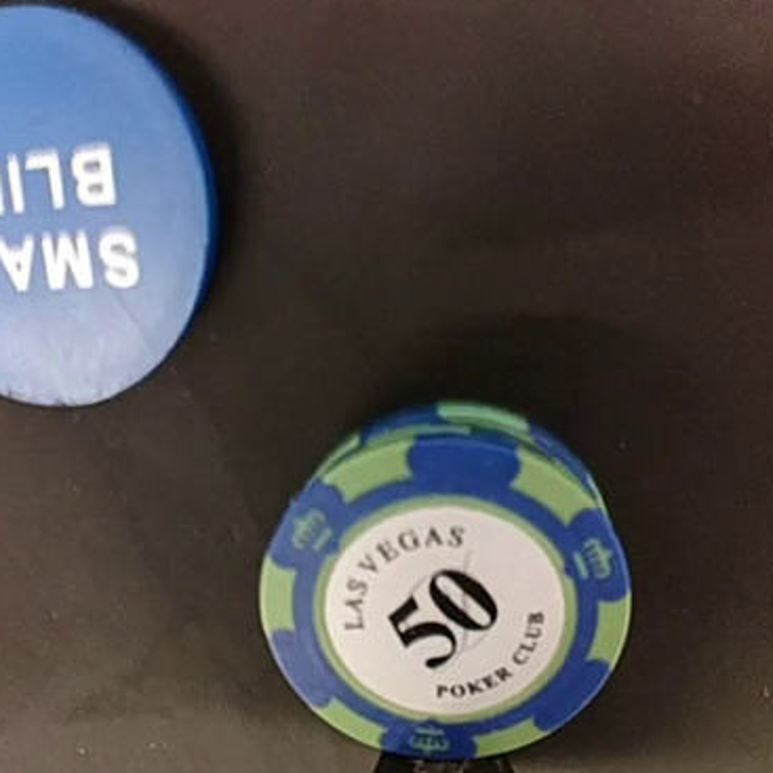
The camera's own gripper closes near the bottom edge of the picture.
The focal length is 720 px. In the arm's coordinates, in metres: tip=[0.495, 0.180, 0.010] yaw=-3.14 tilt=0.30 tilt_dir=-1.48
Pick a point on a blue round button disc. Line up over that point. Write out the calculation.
Blue round button disc: at (43, 177)
Where the gripper would land: (443, 735)
Offset right in the picture ≈ -0.043 m
Offset up in the picture ≈ 0.077 m
Picture right, in the arm's axes = (cos(yaw), sin(yaw)) = (cos(-3.14), sin(-3.14)) = (-1.000, -0.002)
Picture up, in the arm's axes = (-sin(yaw), cos(yaw)) = (0.002, -1.000)
Move = offset right × picture right + offset up × picture up = -0.043 × (-1.000, -0.002) + 0.077 × (0.002, -1.000) = (0.043, -0.077) m
Goal = tip + move = (0.495, 0.180) + (0.043, -0.077) = (0.538, 0.103) m
Distance to move = √(0.043² + (-0.077)²) = 0.088 m
Lined up before moving (within 0.02 m)? 0.088 ≥ 0.02, so no
